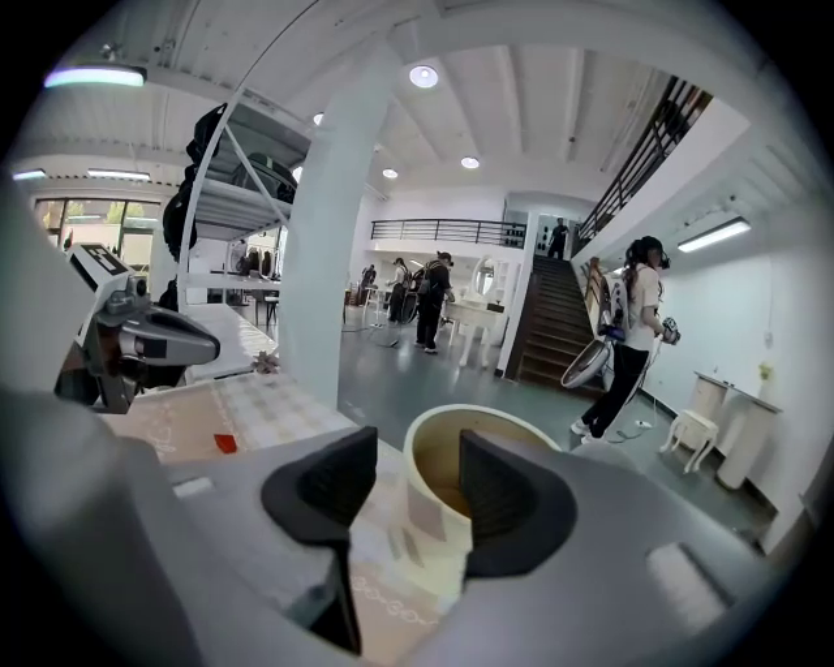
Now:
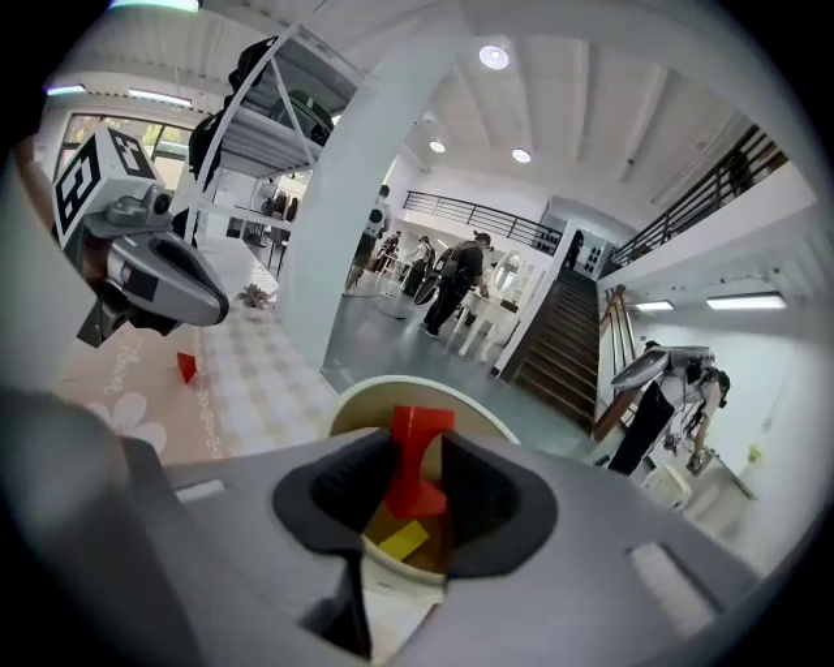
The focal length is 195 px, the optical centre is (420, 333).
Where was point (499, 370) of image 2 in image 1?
[503, 370]
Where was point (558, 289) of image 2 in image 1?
[536, 278]
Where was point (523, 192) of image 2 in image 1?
[479, 196]
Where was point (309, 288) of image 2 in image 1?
[309, 340]
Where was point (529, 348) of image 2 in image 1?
[525, 342]
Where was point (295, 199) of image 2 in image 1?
[267, 253]
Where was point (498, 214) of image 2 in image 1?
[461, 223]
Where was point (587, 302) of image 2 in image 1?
[566, 283]
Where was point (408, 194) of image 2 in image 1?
[373, 225]
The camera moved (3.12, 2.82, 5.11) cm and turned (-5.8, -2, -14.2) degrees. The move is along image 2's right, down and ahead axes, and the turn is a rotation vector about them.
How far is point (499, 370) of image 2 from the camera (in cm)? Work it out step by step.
Same point in image 1: (503, 370)
Lens distortion: small
With the camera's turn undone = (503, 370) rotated by (5.8, 2, 14.2) degrees = (500, 370)
Parallax in x = 500 − 499 = 1 px, too small to triangulate
Estimated depth ≈ 225.7 cm
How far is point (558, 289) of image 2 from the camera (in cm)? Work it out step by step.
Same point in image 1: (536, 278)
Lens distortion: too large to triangulate
Estimated depth ≈ 183.8 cm
